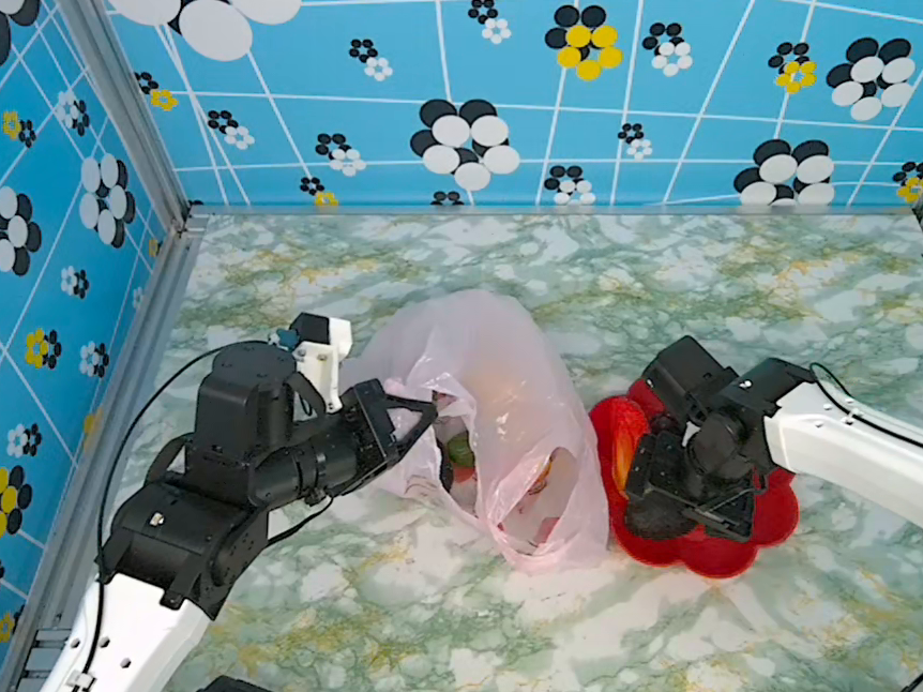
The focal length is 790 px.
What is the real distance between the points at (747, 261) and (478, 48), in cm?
49.9
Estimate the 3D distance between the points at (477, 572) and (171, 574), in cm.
46.1
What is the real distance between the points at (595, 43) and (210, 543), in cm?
80.0
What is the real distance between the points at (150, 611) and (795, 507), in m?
0.67
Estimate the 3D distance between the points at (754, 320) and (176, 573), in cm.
83.5
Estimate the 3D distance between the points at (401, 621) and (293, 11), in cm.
74.9
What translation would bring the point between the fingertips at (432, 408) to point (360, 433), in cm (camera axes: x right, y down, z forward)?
-4.8, 0.5, -9.1
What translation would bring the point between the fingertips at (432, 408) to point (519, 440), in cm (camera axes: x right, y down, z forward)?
8.2, 5.3, 12.0
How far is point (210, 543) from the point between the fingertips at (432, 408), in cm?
25.5
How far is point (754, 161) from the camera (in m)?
1.21
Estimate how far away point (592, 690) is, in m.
0.80
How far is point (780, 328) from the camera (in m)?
1.09
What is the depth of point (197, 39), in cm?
103.9
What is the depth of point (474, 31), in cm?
103.9
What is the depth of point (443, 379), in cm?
77.9
